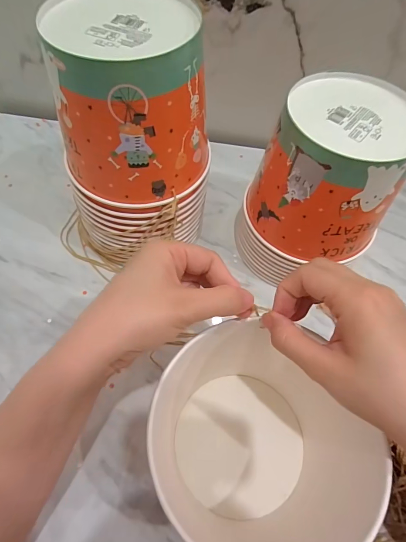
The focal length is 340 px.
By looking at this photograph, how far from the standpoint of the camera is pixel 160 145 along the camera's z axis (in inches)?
11.81

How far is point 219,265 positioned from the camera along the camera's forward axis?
0.826ft

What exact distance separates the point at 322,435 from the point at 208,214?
31.3 cm

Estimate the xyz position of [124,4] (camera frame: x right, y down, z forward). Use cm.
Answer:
(-6.8, -23.1, 29.5)

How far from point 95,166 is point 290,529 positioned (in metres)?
0.380

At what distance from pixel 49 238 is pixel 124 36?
271 millimetres

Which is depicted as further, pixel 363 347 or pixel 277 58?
pixel 277 58

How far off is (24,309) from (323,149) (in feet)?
1.206

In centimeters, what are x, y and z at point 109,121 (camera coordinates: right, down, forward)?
(-7.6, -12.2, 27.6)

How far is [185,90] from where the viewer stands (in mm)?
282

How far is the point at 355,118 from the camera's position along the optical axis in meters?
0.323

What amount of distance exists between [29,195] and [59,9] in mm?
273

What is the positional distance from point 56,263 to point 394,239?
470 millimetres

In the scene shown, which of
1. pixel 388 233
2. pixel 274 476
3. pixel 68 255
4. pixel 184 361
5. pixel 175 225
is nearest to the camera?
pixel 184 361

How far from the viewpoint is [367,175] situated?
0.292 meters

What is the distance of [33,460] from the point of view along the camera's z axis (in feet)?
0.711

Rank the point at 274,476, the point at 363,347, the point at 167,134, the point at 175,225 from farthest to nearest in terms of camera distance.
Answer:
the point at 175,225 → the point at 274,476 → the point at 167,134 → the point at 363,347

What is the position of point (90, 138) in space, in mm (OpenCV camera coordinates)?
(-98, -115, 293)

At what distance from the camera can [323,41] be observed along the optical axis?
1.452 ft

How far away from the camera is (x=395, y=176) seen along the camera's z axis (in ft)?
0.989

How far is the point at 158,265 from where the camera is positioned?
0.224 m

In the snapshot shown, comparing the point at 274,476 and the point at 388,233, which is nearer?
the point at 274,476

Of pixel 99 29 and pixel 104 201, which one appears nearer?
pixel 99 29
